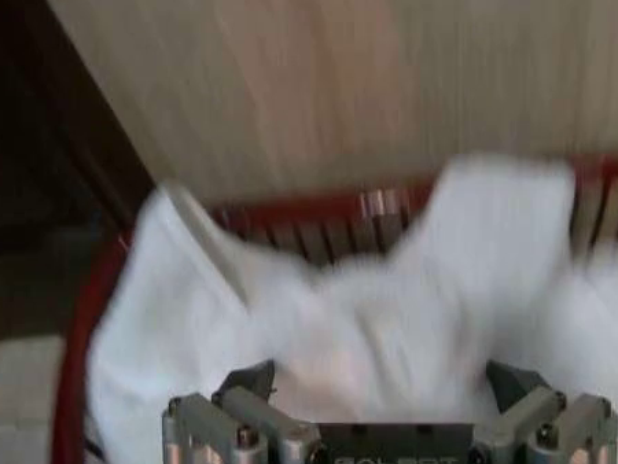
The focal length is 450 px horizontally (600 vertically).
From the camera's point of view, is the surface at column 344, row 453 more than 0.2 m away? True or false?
false

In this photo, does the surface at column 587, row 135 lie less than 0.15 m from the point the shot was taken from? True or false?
false

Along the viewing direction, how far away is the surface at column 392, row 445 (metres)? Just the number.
0.134

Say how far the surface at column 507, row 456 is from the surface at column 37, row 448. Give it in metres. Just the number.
0.705

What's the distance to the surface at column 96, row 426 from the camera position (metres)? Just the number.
0.285

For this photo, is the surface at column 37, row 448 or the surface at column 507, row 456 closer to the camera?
surface at column 507, row 456

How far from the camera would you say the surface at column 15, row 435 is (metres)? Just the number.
0.676

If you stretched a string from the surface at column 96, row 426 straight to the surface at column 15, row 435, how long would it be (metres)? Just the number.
0.498

